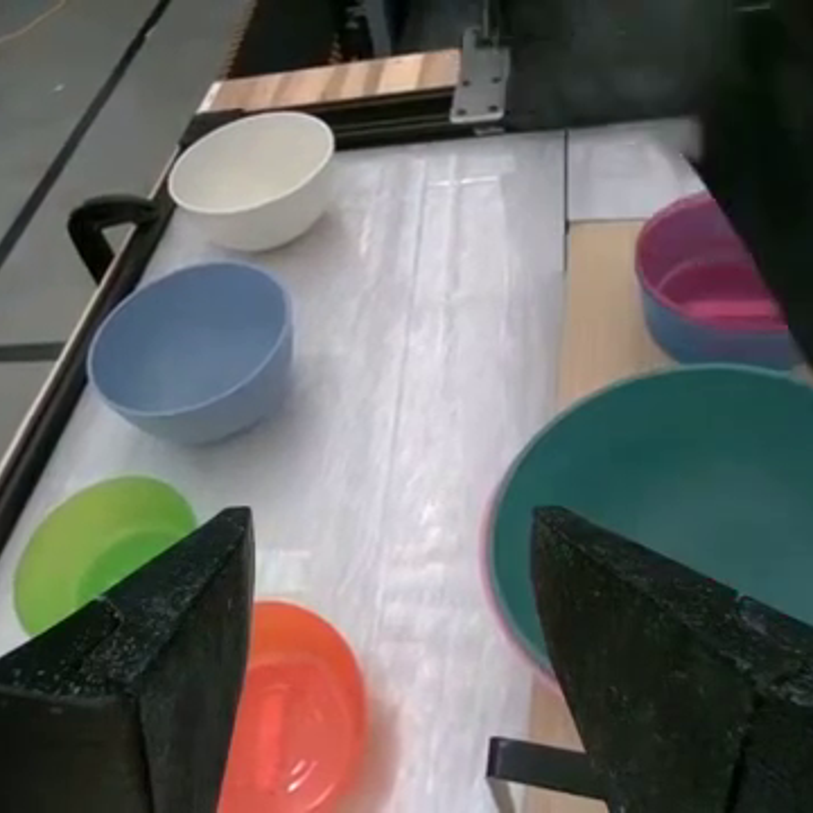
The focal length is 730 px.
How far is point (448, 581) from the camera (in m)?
0.414
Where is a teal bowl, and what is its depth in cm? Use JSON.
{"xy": [732, 466], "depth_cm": 30.4}
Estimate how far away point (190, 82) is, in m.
2.396
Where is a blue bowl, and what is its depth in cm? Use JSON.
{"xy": [190, 360], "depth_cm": 54.6}
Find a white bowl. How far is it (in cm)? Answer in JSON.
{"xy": [251, 177], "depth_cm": 69.3}
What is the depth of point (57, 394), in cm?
56.4
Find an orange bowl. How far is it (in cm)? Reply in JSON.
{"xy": [296, 753], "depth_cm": 36.7}
